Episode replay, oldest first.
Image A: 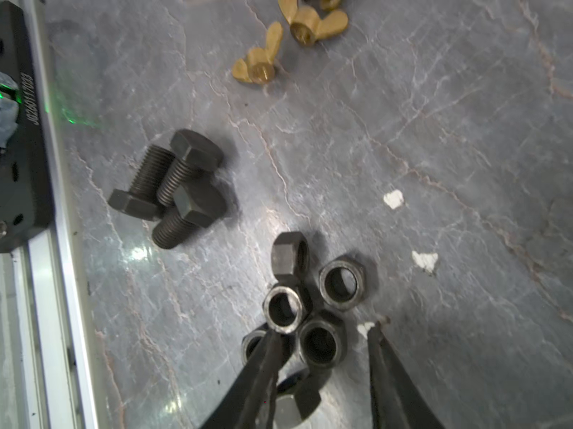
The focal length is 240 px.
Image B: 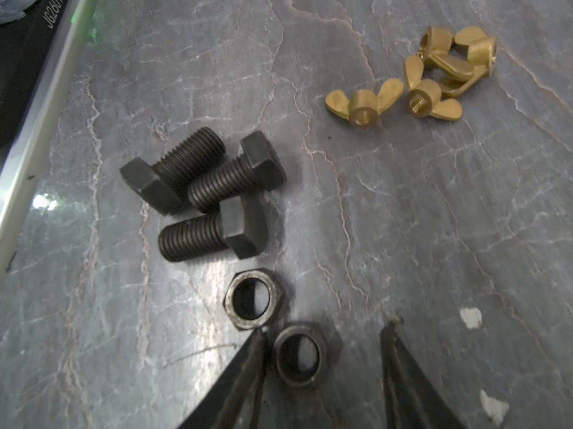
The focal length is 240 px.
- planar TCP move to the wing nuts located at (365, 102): right by 0.023 metres, up by 0.079 metres
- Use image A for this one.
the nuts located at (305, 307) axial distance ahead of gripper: 0.019 metres
